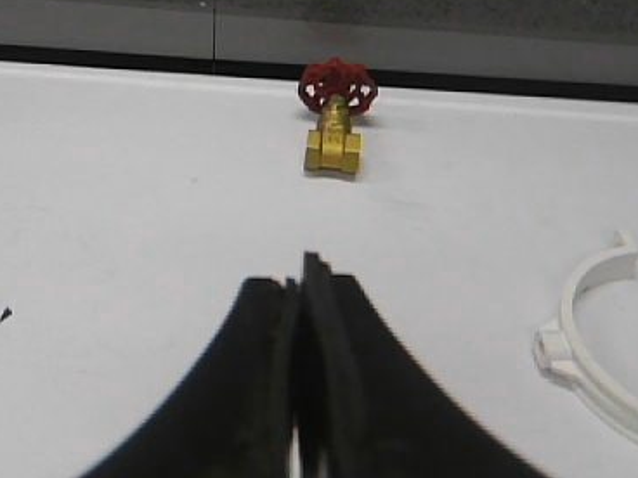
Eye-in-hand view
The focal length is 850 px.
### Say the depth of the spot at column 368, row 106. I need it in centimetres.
56.1 centimetres.

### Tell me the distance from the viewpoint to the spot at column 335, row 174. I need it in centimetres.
53.4 centimetres.

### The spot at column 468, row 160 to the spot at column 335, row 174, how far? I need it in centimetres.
8.9 centimetres.

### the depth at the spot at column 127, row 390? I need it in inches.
16.0 inches.

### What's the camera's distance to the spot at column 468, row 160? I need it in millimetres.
552 millimetres.

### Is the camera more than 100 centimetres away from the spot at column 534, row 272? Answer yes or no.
No.

